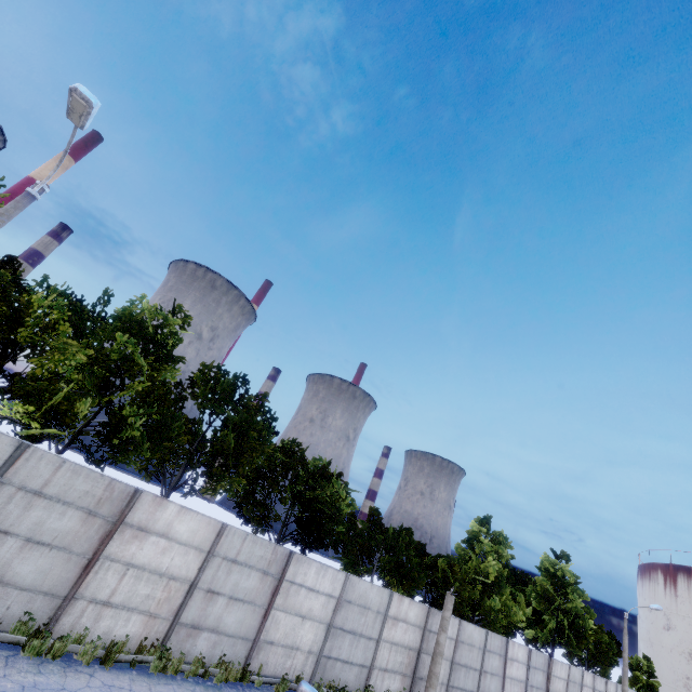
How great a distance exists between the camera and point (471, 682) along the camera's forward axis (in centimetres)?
1833

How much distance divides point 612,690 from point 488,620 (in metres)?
18.5

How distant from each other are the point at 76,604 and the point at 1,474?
3.93 m

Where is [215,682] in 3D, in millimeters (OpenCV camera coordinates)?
(-3804, 9833, 10102)

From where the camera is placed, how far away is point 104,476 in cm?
960

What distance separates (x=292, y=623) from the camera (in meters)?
12.6

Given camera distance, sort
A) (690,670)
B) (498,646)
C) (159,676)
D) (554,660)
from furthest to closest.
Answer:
(690,670)
(554,660)
(498,646)
(159,676)

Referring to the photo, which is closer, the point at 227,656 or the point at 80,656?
the point at 80,656

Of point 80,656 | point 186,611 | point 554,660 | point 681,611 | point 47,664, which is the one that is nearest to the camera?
point 47,664

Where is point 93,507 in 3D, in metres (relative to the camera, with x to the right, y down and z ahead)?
(-6.85, 4.39, 9.39)

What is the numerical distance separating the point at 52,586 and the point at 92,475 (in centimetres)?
269

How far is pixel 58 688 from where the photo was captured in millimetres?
7281

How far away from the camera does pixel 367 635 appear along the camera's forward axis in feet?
47.8

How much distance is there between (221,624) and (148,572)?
10.1 ft

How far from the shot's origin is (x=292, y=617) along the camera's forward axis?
12609mm

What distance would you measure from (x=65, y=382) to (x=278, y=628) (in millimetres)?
11710

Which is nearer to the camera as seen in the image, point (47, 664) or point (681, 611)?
point (47, 664)

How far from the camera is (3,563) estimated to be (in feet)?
27.1

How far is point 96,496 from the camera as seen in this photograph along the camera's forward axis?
31.0 ft

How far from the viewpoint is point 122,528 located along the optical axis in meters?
9.84

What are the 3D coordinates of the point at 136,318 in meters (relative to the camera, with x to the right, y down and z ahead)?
(-8.16, -1.08, 13.49)

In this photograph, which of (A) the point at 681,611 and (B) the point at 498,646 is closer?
(B) the point at 498,646

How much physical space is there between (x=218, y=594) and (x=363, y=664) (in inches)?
303
